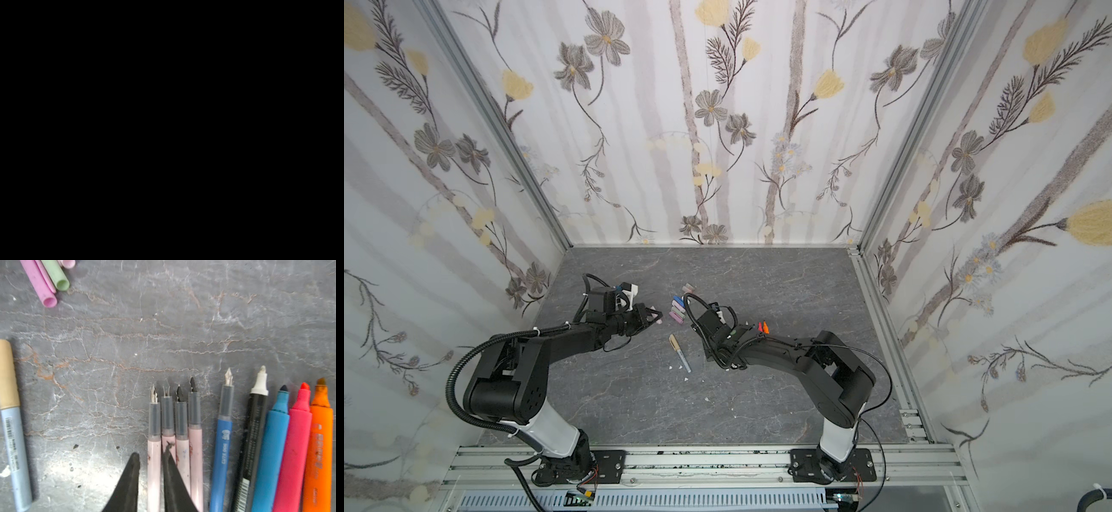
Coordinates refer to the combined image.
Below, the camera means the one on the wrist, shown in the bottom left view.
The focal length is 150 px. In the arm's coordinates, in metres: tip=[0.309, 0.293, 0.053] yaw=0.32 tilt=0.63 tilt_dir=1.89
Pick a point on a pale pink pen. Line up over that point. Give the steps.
Pale pink pen: at (154, 446)
Spot straight below the gripper: (149, 448)
Error right in the image ≈ 0.004 m
Error up in the image ≈ 0.003 m
Image right, in the arm's axes = (cos(yaw), sin(yaw)) = (cos(0.32), sin(0.32)) = (0.949, 0.315)
Image up, in the arm's axes = (-sin(yaw), cos(yaw)) = (-0.315, 0.949)
Move = error right · image right + error up · image up = 0.004 · (0.949, 0.315) + 0.003 · (-0.315, 0.949) = (0.003, 0.004) m
Target = tip + move = (0.309, 0.293) + (0.003, 0.004) = (0.312, 0.297) m
Length of the move = √(0.003² + 0.004²) = 0.005 m
Lined up before the move (within 0.02 m)? 0.005 < 0.02, so yes
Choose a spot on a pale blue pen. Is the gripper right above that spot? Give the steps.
Pale blue pen: at (11, 433)
Spot straight below the gripper: (149, 448)
Error right in the image ≈ -0.116 m
Error up in the image ≈ 0.012 m
Image right, in the arm's axes = (cos(yaw), sin(yaw)) = (cos(0.32), sin(0.32)) = (0.949, 0.315)
Image up, in the arm's axes = (-sin(yaw), cos(yaw)) = (-0.315, 0.949)
Move = error right · image right + error up · image up = -0.116 · (0.949, 0.315) + 0.012 · (-0.315, 0.949) = (-0.114, -0.025) m
Target = tip + move = (0.309, 0.293) + (-0.114, -0.025) = (0.195, 0.268) m
Length of the move = √((-0.114)² + (-0.025)²) = 0.117 m
Lined up (within 0.02 m)? 0.117 ≥ 0.02, so no
